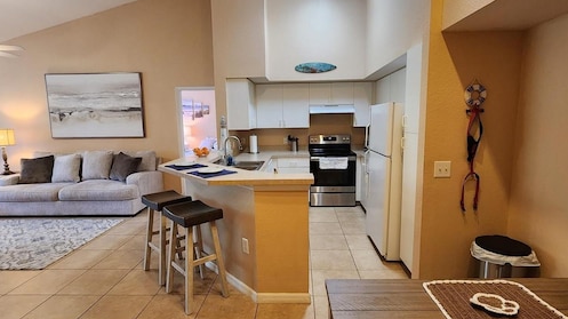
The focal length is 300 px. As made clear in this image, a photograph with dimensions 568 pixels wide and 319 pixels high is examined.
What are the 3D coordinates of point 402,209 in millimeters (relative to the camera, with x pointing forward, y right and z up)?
(2712, 1078, -452)

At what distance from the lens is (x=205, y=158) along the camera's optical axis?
326 centimetres

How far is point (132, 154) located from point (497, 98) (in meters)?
4.94

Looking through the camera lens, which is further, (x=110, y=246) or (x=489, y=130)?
(x=110, y=246)

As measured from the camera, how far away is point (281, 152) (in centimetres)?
484

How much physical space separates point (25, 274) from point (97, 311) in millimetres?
1176

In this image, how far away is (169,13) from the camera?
15.8ft

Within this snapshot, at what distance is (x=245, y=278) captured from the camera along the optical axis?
8.04ft

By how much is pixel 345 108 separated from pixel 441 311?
156 inches

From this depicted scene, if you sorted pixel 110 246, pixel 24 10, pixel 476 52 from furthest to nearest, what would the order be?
pixel 24 10
pixel 110 246
pixel 476 52

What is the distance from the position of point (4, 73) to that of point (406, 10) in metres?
6.38

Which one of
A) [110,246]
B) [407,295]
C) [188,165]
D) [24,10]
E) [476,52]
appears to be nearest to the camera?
[407,295]

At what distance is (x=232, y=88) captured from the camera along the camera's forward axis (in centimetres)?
419

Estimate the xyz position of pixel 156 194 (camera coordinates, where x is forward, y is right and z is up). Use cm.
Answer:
(272, -117, -32)

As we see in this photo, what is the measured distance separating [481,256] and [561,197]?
57 cm

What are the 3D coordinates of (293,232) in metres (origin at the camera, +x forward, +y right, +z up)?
(2.24, 0.07, -0.54)

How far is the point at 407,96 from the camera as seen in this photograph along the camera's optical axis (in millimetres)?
2518

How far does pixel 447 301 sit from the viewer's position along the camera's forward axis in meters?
1.11

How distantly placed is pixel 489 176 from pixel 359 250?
1506 mm

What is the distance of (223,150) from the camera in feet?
13.0

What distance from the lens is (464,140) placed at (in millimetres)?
2096

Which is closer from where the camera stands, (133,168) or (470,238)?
(470,238)

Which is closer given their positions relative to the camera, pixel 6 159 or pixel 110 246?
pixel 110 246
